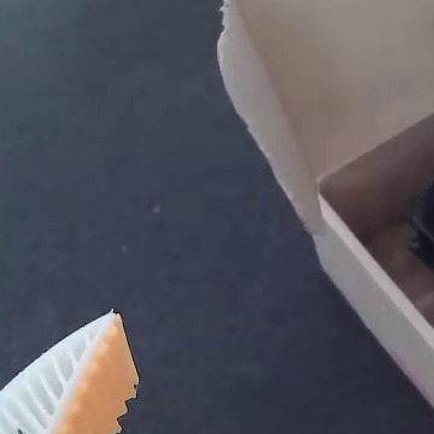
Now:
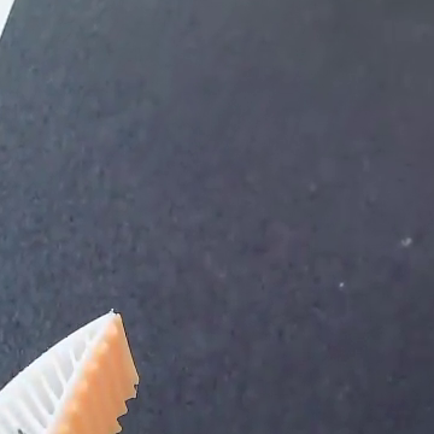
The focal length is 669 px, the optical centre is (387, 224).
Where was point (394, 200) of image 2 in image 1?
[144, 188]
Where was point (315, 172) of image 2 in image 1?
[92, 187]
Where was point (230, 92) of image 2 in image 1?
[29, 154]
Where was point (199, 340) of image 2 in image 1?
[49, 313]
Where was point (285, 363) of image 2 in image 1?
[102, 308]
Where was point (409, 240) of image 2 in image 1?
[158, 209]
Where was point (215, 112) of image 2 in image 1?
[23, 170]
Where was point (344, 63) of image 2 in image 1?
[95, 112]
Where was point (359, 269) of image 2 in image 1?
[132, 236]
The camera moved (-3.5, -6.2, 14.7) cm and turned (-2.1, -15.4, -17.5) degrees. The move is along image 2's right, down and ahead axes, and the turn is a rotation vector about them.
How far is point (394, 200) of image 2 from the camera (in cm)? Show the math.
Same point in image 1: (144, 188)
Lens distortion: too large to triangulate
Depth by eye ≈ 32.0 cm
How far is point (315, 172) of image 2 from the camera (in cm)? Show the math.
Same point in image 1: (92, 187)
Lens distortion: too large to triangulate
Depth by eye ≈ 33.3 cm
